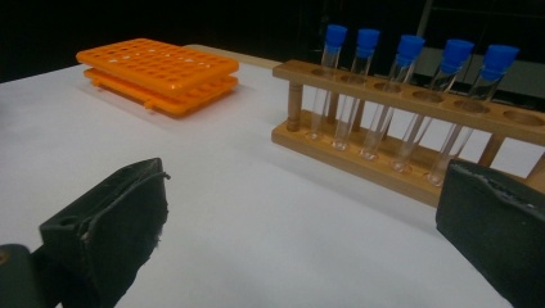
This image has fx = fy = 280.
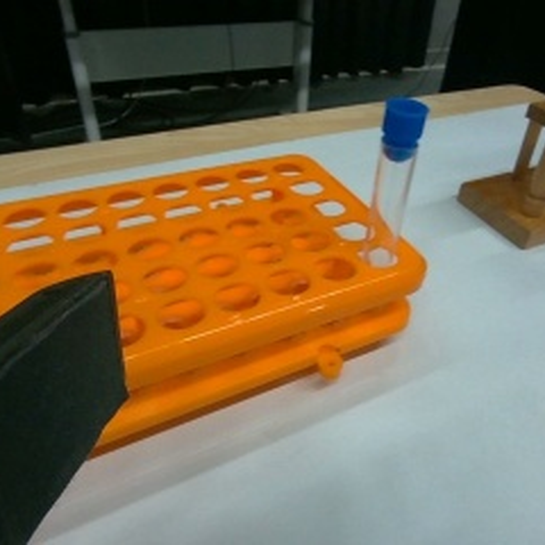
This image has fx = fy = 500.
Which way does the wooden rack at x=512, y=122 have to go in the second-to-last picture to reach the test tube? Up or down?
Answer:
Up.
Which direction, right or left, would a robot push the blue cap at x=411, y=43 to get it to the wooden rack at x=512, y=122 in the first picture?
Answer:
Right.
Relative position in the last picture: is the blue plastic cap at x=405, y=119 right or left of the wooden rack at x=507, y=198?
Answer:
Left.
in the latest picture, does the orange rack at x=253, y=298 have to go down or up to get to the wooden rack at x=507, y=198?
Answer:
Up.
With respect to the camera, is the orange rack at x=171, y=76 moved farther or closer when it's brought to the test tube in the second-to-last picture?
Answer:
Closer.
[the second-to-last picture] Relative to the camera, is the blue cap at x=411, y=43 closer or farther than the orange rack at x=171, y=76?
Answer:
Closer.
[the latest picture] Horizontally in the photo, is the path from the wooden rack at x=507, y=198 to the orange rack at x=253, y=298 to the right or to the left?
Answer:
Left.
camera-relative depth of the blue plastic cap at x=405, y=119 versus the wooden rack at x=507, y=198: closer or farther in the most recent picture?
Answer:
Closer.
